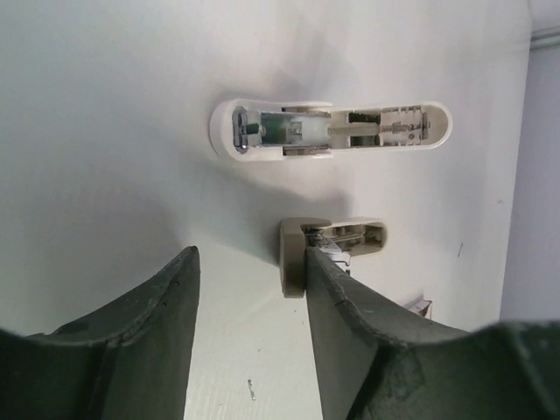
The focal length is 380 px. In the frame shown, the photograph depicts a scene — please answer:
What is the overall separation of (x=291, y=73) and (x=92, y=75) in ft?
0.35

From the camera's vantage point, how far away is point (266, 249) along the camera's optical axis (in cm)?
19.1

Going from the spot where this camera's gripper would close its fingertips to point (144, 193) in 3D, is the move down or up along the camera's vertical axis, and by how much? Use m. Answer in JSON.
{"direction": "up", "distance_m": 0.025}

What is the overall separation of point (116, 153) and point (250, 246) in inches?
3.08

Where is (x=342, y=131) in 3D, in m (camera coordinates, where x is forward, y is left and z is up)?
(0.190, -0.031, 0.039)

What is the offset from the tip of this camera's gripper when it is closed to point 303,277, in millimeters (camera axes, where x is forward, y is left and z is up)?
(6, -20, -9)

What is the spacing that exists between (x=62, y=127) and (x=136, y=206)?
3.6 centimetres

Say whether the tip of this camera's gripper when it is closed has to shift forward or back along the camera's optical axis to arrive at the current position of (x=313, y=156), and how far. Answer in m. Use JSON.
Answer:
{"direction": "forward", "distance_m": 0.035}

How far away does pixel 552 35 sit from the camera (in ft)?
2.52

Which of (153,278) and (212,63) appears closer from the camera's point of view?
(153,278)

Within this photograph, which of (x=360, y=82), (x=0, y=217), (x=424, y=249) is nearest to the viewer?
(x=0, y=217)

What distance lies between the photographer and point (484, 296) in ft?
1.91

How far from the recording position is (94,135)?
12.1 centimetres

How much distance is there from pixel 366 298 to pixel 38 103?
0.11 m

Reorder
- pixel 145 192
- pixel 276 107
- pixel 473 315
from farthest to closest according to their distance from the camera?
pixel 473 315 → pixel 276 107 → pixel 145 192

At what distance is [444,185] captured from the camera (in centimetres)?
39.9

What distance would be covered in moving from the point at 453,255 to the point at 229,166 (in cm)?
36.1

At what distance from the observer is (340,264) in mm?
170

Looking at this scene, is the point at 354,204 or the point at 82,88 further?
the point at 354,204

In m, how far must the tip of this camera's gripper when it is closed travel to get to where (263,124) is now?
0.06

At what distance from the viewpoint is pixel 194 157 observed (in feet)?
0.50

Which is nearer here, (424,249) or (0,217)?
(0,217)

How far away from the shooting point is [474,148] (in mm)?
485

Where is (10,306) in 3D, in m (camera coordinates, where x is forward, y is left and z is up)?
(0.104, 0.079, -0.028)

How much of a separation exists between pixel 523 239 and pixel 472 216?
0.33 metres

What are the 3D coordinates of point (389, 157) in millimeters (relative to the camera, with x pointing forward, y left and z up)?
(297, -84, 40)

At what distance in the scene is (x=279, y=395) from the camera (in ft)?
0.68
